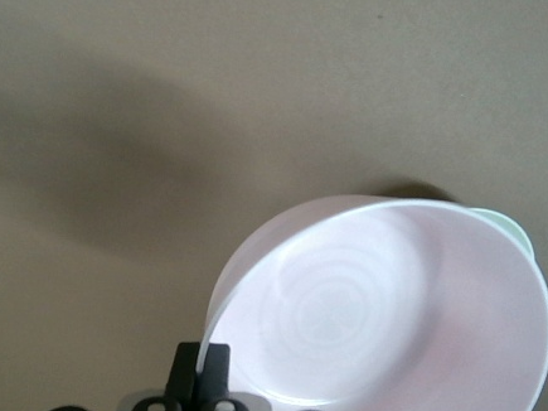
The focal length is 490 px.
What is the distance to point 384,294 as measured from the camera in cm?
20.0

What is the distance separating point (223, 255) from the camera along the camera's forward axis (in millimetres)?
350

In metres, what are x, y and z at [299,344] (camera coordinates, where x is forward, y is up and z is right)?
(0.200, -0.057, 0.010)

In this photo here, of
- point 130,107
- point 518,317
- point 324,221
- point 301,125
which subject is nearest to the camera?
point 324,221

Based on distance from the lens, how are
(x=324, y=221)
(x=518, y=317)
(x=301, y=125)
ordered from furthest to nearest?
(x=301, y=125) → (x=518, y=317) → (x=324, y=221)

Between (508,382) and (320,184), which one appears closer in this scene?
(508,382)

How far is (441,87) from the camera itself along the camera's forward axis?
33.4cm

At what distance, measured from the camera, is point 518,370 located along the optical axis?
0.582ft

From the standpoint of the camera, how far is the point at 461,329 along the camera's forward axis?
0.194 meters

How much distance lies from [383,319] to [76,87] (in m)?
0.222

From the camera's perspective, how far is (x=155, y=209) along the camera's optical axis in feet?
1.077

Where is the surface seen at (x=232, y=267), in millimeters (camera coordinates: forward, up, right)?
(167, -21, -14)

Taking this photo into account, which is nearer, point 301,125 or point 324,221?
point 324,221

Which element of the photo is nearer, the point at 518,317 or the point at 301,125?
the point at 518,317

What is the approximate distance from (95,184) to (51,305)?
99 mm

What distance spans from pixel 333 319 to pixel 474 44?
224 millimetres

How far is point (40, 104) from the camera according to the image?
0.952ft

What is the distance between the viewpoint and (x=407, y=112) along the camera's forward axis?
336mm

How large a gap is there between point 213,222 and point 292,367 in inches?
6.16

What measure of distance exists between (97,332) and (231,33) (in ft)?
0.763

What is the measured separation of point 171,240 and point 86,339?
0.340ft

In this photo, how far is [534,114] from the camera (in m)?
0.353

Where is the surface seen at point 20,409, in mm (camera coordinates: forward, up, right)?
(365, -160, -199)
